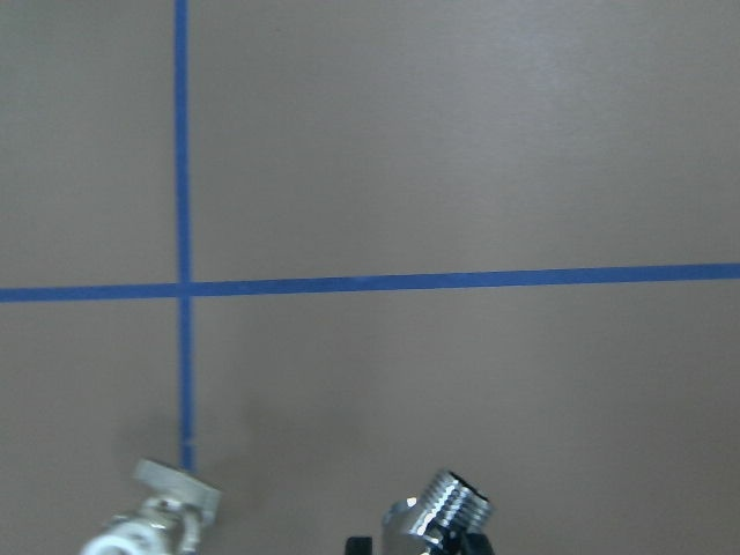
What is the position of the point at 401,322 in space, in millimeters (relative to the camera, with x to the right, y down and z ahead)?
(21, 31, 357)

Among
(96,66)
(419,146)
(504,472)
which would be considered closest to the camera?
(504,472)

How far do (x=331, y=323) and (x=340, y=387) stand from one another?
44 mm

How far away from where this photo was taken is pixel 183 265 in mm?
377

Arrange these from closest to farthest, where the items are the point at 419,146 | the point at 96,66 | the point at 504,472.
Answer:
1. the point at 504,472
2. the point at 419,146
3. the point at 96,66

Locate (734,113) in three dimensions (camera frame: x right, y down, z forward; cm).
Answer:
(23.9, -10.6, 34.7)

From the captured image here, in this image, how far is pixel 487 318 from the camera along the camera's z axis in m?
0.351

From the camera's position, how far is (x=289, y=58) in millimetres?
381

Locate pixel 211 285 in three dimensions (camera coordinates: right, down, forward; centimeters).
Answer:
(-11.1, 0.7, 37.3)

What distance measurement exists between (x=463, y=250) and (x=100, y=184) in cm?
26.6

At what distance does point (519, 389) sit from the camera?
0.345m

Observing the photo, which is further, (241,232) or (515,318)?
(241,232)

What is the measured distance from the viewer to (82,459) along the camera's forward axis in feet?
1.221

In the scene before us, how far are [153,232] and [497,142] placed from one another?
249 millimetres

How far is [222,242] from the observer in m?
0.376

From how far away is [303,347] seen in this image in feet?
1.190

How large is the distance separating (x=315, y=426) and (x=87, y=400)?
0.538 feet

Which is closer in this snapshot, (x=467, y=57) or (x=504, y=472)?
(x=504, y=472)

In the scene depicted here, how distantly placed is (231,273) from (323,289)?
6.6 cm

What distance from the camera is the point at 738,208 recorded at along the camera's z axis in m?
0.342

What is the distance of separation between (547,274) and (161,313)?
26.6cm

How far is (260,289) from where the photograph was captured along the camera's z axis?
36.9 centimetres

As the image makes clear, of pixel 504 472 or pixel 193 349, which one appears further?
pixel 193 349
